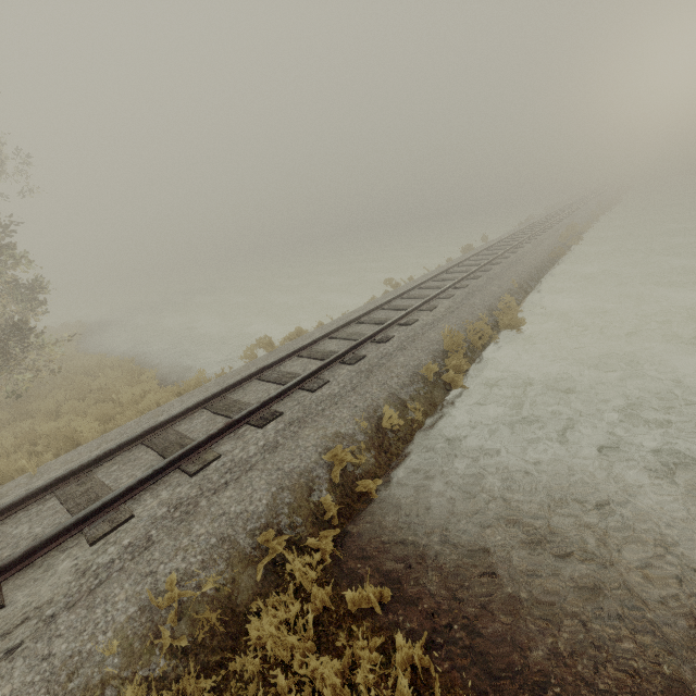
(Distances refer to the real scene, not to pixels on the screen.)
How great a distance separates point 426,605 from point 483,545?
3.48 feet

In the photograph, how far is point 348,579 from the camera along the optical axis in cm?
420

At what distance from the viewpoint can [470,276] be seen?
1462 cm

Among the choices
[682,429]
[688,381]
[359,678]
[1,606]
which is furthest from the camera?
[688,381]

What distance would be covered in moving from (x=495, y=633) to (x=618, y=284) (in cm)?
1570

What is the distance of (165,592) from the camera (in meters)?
3.91

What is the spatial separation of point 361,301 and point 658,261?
1433 cm

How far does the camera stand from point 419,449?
6.30 metres

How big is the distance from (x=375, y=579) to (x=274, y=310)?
17.8 meters

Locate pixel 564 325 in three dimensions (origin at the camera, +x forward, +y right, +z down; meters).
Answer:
(11.09, 6.91, -0.71)

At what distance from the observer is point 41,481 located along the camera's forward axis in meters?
6.15

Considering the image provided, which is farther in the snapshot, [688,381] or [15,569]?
[688,381]

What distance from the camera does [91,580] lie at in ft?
13.5

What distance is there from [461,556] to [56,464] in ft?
25.0

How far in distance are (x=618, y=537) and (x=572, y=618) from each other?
129 centimetres

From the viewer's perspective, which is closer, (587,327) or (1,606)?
(1,606)

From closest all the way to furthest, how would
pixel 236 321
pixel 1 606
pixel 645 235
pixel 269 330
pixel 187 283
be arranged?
1. pixel 1 606
2. pixel 269 330
3. pixel 236 321
4. pixel 645 235
5. pixel 187 283

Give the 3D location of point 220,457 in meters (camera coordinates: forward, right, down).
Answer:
(5.80, -2.13, 1.82)

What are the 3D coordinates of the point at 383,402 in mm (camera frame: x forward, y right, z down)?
(6938, 705, 1095)

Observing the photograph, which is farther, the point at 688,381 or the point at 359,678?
the point at 688,381

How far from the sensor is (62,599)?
3932mm

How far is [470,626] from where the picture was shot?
139 inches
